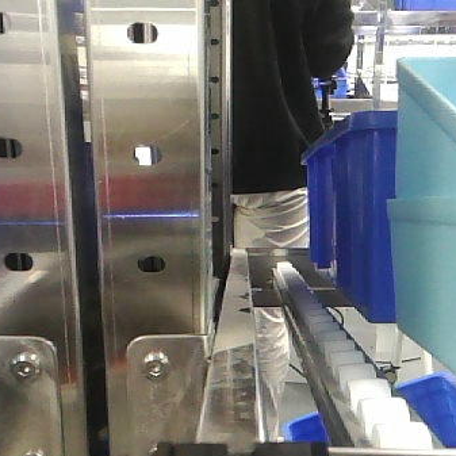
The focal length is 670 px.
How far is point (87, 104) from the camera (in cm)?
28.1
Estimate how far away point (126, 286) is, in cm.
30.3
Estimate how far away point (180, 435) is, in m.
0.32
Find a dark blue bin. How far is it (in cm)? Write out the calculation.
Pixel: (351, 188)
Opposite edges: (348, 296), (350, 115)
Size in pixels = sqrt((350 - 348)^2 + (296 - 115)^2) = 181 px
Real size ≈ 15.2 cm
Depth = focal length * real size / size in pixels = 670 * 15.2 / 181 = 56.3 cm
